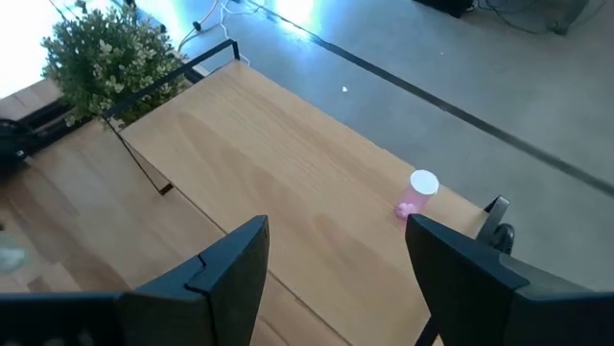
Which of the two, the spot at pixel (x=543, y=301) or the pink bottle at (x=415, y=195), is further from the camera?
the pink bottle at (x=415, y=195)
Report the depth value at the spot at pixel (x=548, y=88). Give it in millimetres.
approx. 1984 millimetres
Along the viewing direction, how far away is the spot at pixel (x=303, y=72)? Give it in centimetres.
approx. 197 centimetres
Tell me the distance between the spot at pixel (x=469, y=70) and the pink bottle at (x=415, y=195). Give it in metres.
approx. 2.12 metres
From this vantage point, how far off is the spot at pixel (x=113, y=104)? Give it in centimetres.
approx. 42 centimetres
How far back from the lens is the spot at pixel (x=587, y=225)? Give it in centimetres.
approx. 145 centimetres
